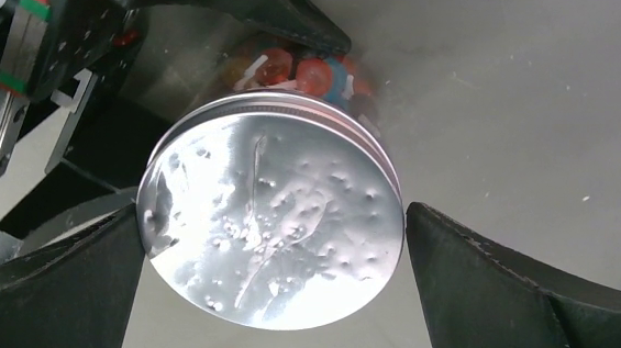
Query: To grasp the dimpled round silver metal lid near <272, 224>, what opening width is needed in centimetres? Tell me briefly.
Result: Somewhere near 8.2 centimetres.
Query: Estimate how far from the lens the dimpled round silver metal lid near <272, 224> is. Give it in centimetres. Tell me briefly.
Result: About 13.3 centimetres from the camera.
